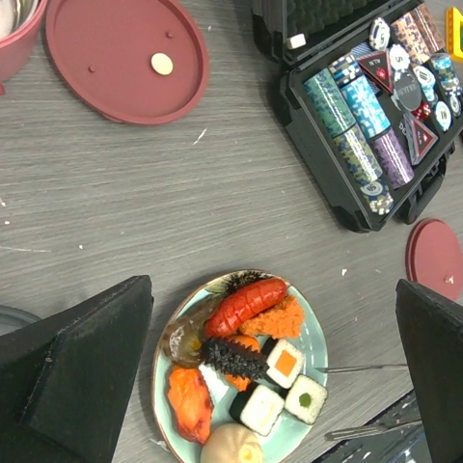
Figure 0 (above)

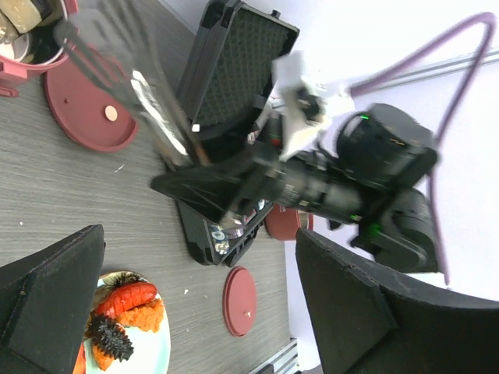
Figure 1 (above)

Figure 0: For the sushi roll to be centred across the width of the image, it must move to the left.
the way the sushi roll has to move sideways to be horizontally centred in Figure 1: right.
